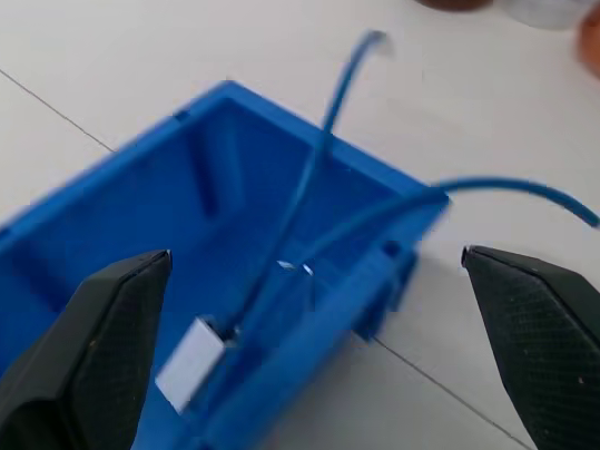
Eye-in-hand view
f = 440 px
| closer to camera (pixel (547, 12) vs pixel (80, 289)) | Pixel (80, 289). |
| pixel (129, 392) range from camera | 7.4cm. |
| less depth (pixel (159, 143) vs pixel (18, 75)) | Pixel (159, 143). |
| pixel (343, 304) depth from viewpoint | 14.9cm. |
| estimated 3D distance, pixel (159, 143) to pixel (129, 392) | 13.9cm. |
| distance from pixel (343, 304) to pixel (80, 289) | 9.2cm. |
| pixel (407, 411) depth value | 20.1cm. |
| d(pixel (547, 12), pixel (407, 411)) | 35.2cm. |
